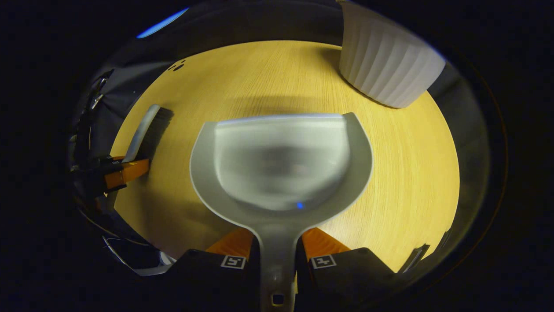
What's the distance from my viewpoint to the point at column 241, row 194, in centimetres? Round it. 15 cm
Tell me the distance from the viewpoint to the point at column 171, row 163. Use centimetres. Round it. 18 cm
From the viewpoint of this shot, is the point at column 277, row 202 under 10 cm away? no
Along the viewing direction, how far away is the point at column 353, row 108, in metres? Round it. 0.19 m
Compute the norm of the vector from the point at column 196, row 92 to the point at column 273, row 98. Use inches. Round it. 7 in
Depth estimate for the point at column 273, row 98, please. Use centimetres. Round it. 21 cm
